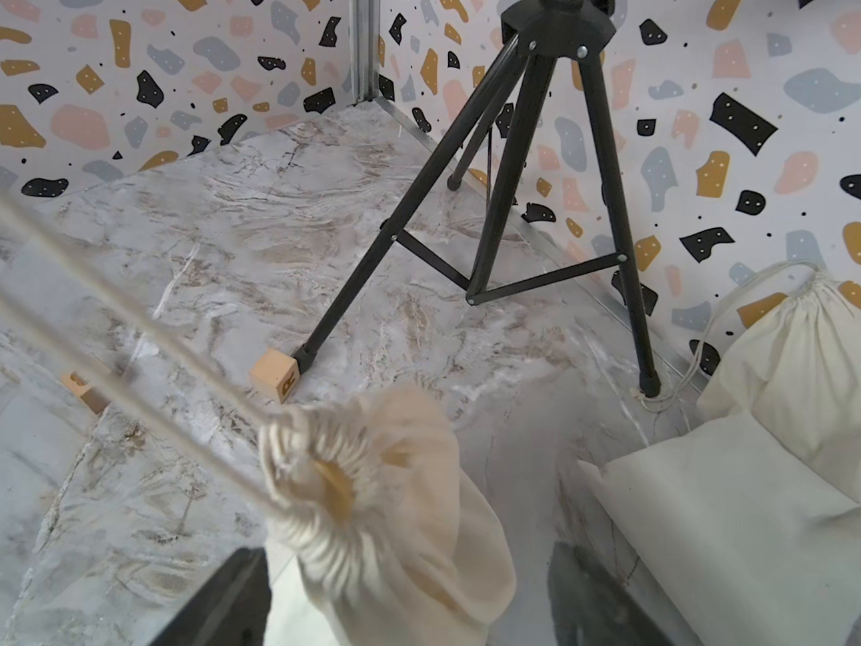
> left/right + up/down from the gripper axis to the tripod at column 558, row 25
Right: 0.082 metres, up: 0.111 metres.
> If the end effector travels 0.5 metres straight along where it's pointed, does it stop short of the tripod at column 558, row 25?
No.
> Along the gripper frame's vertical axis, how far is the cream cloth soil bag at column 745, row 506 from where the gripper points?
Down: 0.143 metres.
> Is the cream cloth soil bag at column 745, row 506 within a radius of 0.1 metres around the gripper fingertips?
No.
